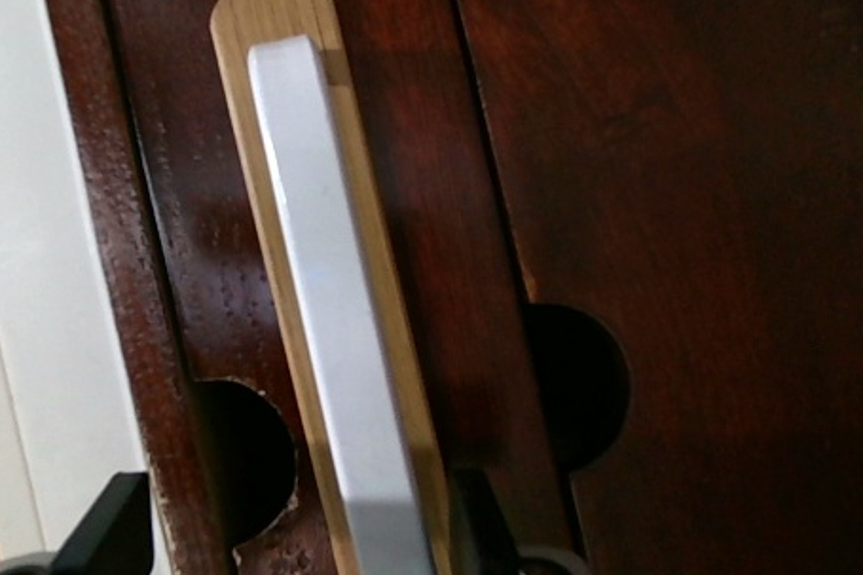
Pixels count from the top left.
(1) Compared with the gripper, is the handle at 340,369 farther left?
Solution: No
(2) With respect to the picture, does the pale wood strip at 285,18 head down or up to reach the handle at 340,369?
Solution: Down
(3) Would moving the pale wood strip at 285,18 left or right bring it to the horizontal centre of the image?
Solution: Right
